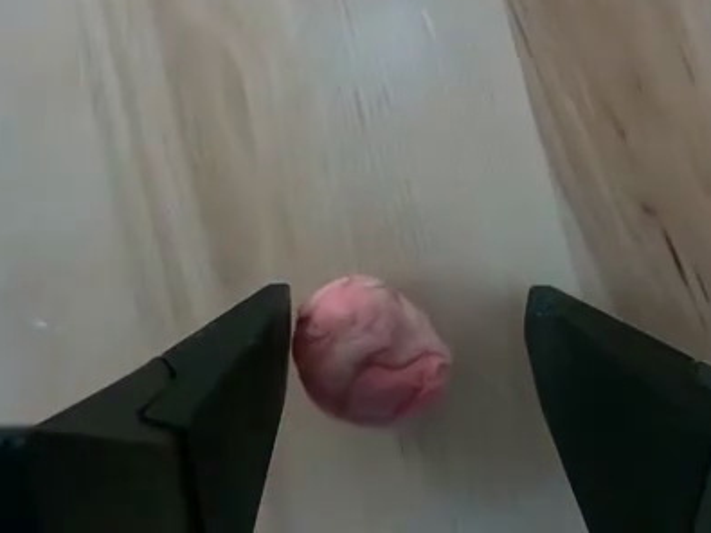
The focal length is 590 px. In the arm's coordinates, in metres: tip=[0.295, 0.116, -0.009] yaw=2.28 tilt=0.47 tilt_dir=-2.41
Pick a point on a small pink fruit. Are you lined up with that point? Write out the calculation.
Small pink fruit: pixel (371, 352)
Where the gripper would land: (422, 316)
Gap right in the image ≈ -0.010 m
Gap up in the image ≈ -0.005 m
Image right, in the arm's axes = (cos(yaw), sin(yaw)) = (cos(2.28), sin(2.28)) = (-0.651, 0.759)
Image up, in the arm's axes = (-sin(yaw), cos(yaw)) = (-0.759, -0.651)
Move = gap right × image right + gap up × image up = -0.010 × (-0.651, 0.759) + (-0.005) × (-0.759, -0.651) = (0.010, -0.004) m
Goal = tip + move = (0.295, 0.116) + (0.010, -0.004) = (0.305, 0.112) m
Distance to move = √(0.010² + (-0.004)²) = 0.011 m
Lined up (within 0.02 m)? 0.011 < 0.02, so yes
